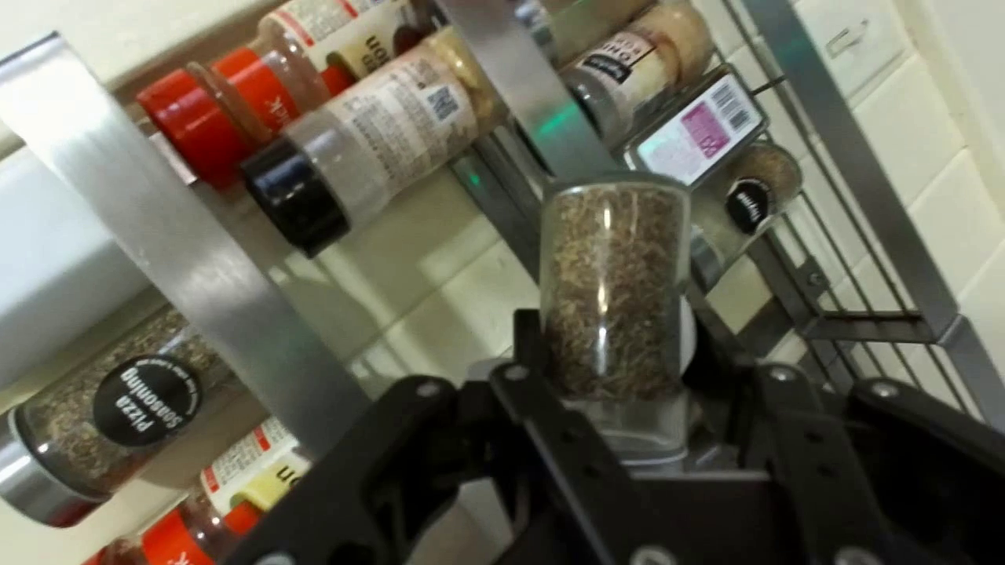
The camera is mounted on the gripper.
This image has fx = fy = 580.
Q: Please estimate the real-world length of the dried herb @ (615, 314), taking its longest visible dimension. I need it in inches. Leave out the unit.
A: 2.2
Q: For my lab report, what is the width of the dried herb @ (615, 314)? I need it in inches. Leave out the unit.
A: 1.4
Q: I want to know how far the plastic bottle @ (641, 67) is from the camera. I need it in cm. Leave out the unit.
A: 27.6
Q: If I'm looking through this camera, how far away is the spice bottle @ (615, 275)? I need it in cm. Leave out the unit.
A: 14.9
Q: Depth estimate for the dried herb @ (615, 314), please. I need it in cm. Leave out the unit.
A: 14.9
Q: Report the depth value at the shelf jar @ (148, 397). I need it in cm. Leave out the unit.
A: 19.2
